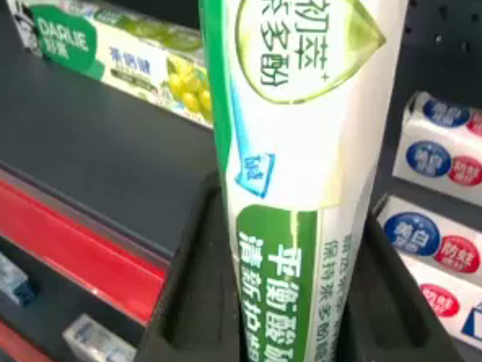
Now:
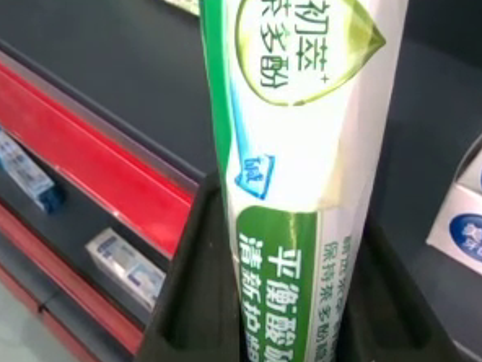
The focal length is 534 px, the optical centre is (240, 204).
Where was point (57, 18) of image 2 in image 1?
[33, 130]
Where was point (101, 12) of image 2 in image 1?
[71, 122]
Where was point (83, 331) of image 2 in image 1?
out of view
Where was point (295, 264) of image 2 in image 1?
moved
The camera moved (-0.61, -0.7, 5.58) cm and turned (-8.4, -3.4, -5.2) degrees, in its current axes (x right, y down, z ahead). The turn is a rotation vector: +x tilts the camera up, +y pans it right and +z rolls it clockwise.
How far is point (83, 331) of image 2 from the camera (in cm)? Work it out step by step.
In image 1: out of view, so can't triangulate
Estimated depth ≈ 117.5 cm
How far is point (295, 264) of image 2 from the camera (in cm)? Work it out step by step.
In image 1: it moved, so can't triangulate
Estimated depth ≈ 7.3 cm
